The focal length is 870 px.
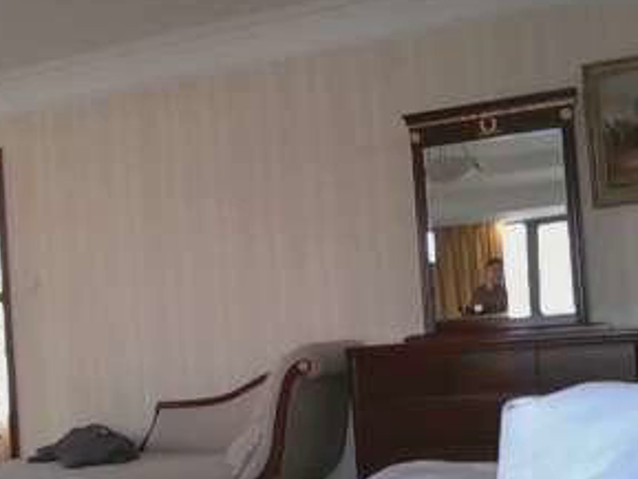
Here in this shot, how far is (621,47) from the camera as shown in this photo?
3.667 meters

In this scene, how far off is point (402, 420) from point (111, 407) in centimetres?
170.8

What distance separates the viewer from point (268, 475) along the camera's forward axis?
10.862 ft

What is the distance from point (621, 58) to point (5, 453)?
4036mm

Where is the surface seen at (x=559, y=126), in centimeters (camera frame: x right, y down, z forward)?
(99.1, -46.0, 368.9)

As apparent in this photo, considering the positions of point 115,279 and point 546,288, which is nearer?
point 546,288

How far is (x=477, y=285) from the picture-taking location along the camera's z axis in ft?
12.344

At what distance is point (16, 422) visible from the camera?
456.5 centimetres

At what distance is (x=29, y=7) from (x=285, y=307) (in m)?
1.751

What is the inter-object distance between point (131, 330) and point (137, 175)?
784mm

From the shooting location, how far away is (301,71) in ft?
13.646

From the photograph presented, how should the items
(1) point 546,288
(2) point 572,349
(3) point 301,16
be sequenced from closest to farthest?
(2) point 572,349, (1) point 546,288, (3) point 301,16

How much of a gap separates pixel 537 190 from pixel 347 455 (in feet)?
4.539

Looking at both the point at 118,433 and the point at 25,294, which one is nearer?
the point at 118,433

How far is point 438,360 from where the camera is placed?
3378mm

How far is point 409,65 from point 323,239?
869 millimetres

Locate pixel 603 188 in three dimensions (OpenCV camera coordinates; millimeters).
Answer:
(1165, -203, 3642)

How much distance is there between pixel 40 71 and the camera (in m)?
4.667

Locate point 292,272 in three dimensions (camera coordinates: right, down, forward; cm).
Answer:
(-12.8, 15.9, 410.6)

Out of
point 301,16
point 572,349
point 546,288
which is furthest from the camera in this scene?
point 301,16

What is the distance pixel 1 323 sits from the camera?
4.737m

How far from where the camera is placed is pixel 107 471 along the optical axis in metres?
3.669
